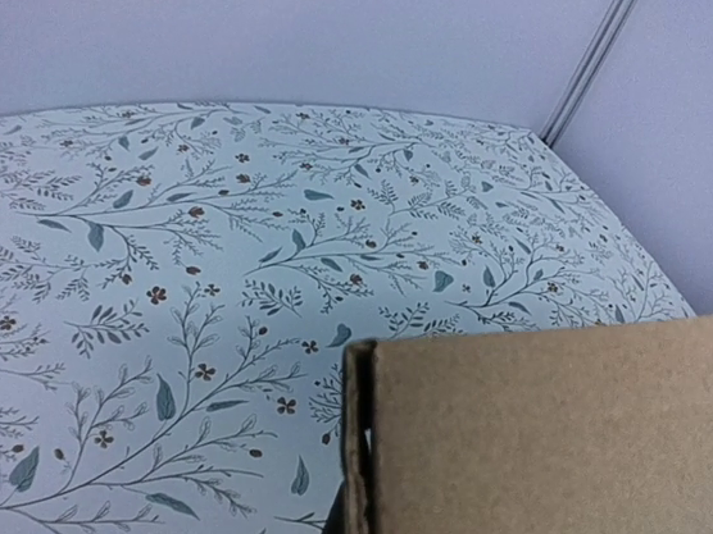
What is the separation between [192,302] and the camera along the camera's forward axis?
329mm

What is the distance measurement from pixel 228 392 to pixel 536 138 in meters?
0.755

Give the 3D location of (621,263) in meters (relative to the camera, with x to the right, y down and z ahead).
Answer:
(0.390, -0.007, 0.564)

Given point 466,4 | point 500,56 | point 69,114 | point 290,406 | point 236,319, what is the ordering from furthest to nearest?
point 500,56 → point 466,4 → point 69,114 → point 236,319 → point 290,406

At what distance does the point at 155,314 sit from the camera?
0.312 m

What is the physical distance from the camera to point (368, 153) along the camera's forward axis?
0.555 m

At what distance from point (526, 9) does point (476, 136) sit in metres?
0.242

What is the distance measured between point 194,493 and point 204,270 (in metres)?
0.184

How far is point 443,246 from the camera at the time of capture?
462 mm

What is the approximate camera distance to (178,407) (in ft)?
0.880

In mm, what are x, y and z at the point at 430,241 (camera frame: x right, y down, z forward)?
(79, -28, 462)

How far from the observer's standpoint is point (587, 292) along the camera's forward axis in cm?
48.7

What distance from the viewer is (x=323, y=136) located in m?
0.554

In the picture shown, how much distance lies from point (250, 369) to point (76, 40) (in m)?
0.451

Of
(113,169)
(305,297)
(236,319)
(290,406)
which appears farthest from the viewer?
(113,169)

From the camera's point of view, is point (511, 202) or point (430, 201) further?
point (511, 202)

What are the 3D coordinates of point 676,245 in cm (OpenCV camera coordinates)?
(55.2, -4.0, 61.6)

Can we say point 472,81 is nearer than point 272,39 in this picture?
No

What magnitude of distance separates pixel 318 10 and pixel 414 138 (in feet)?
0.764

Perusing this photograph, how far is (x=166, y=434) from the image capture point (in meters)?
0.252

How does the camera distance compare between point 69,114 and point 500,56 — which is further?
point 500,56

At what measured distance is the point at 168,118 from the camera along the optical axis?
1.623ft

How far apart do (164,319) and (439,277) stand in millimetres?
258
